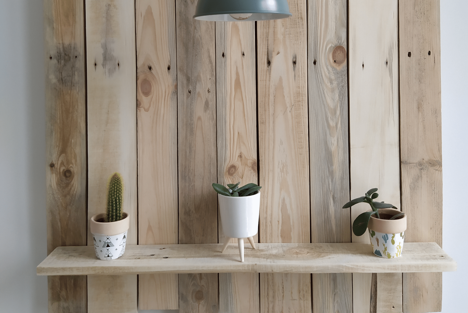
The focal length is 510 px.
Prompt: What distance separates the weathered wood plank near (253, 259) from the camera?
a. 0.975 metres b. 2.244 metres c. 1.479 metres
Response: a. 0.975 metres

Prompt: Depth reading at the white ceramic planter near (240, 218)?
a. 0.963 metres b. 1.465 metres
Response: a. 0.963 metres

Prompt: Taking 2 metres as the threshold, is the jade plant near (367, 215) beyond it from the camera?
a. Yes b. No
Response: b. No

